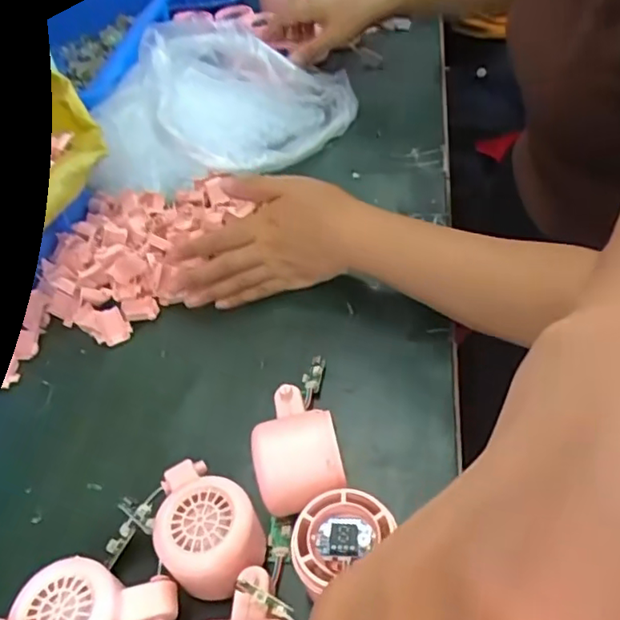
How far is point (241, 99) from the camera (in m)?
0.622
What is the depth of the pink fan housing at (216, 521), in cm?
36.6
